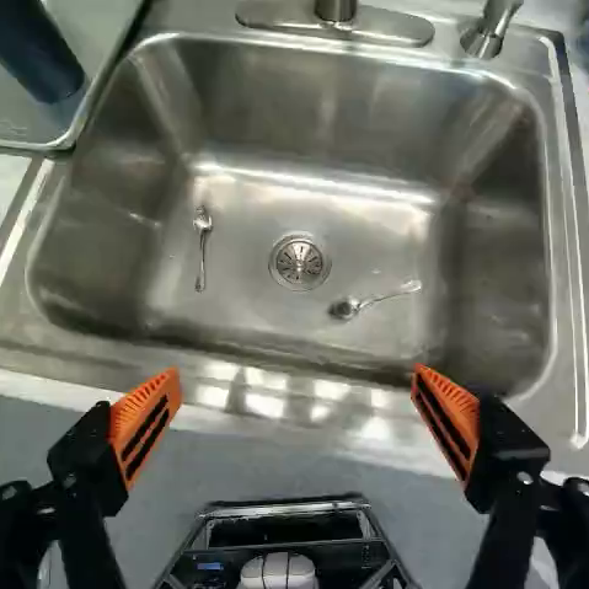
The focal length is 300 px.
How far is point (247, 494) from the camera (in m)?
1.015
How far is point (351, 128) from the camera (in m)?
0.466
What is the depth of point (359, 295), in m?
0.501
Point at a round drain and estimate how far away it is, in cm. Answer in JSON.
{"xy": [295, 262], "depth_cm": 51.5}
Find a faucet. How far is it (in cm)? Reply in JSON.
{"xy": [483, 41], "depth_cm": 35.7}
